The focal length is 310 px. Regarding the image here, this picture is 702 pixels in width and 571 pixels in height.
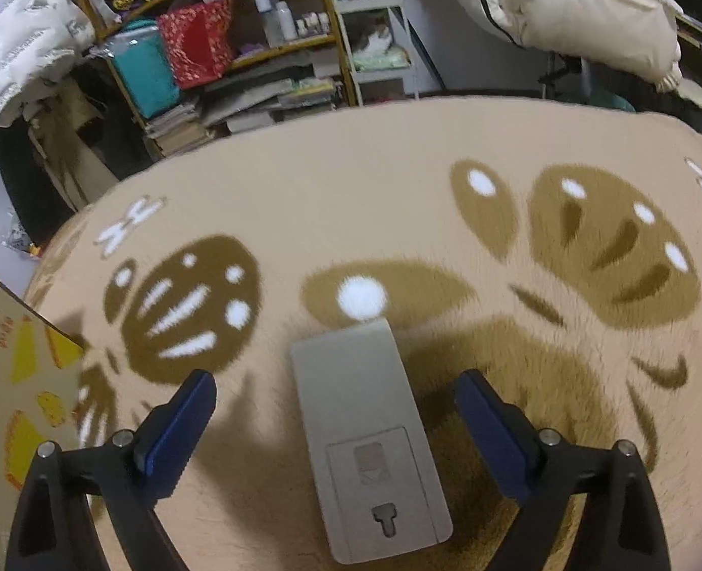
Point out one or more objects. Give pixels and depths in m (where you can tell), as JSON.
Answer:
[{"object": "white jacket", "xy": [18, 51]}, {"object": "blanket stand cluttered shelves", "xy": [235, 51], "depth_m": 0.704}]

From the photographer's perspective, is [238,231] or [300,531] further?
[238,231]

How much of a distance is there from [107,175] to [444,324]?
112.1cm

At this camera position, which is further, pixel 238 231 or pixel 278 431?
pixel 238 231

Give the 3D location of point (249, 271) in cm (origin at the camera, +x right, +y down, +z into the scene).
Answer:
(-6.5, -0.9, 19.5)

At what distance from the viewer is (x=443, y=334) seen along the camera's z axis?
151 millimetres

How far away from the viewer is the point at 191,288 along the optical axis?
195 mm

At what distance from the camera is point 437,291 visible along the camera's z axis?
16.5 cm

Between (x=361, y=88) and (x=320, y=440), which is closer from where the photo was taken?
(x=320, y=440)

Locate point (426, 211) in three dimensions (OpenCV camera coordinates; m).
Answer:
(0.050, -0.049, 0.199)

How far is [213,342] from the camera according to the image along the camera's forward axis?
0.171 metres

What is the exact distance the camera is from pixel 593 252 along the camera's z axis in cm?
15.5

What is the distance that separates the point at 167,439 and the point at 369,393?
0.084 meters

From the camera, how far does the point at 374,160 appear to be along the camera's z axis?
24.3 cm

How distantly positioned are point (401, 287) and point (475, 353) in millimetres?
54

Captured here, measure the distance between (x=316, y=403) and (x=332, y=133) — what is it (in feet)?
0.847

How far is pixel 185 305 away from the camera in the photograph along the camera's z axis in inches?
7.39

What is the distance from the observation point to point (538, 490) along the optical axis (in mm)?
51
